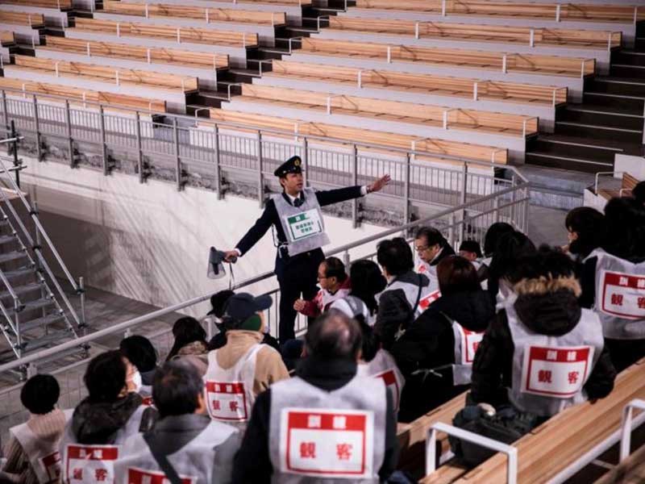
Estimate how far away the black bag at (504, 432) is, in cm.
352.7
